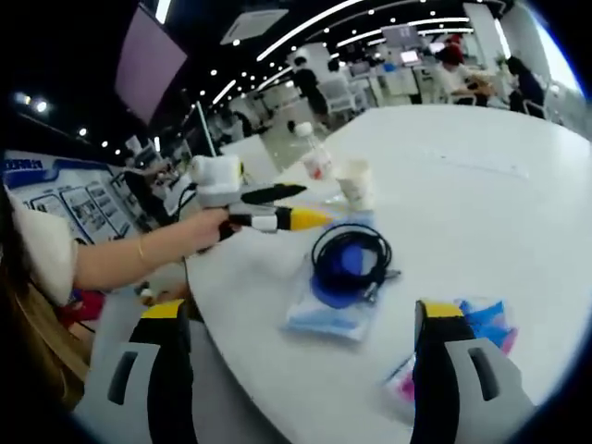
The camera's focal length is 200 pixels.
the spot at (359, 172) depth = 34 cm.
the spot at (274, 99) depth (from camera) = 451 cm.
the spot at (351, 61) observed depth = 240 cm.
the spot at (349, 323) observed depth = 19 cm.
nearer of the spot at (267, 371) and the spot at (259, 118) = The spot at (267, 371).
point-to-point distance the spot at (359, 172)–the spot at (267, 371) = 35 cm.
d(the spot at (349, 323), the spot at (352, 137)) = 67 cm.
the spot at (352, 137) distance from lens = 69 cm.
